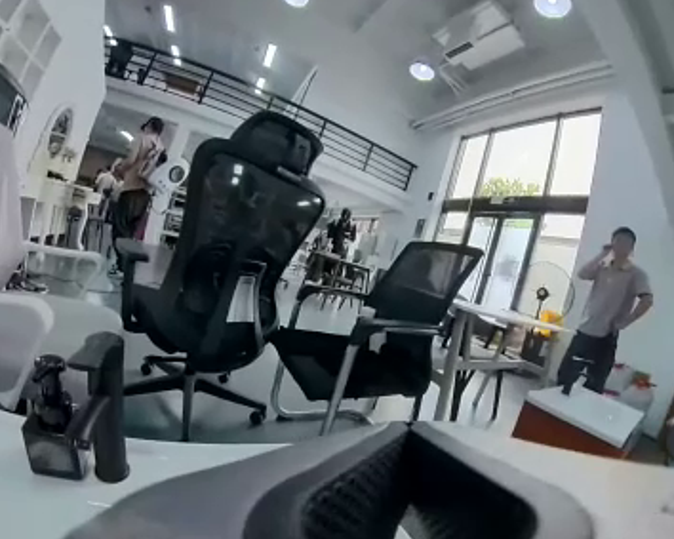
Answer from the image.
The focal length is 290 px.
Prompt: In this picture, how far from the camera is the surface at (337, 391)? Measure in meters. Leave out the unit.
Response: 0.75

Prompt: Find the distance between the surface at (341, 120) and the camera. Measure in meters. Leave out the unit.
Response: 5.67

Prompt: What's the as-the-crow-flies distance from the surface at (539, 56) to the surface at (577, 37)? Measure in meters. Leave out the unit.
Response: 0.81

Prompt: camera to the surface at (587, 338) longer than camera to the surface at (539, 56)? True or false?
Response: False.

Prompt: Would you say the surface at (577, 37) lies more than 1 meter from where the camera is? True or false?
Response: True.

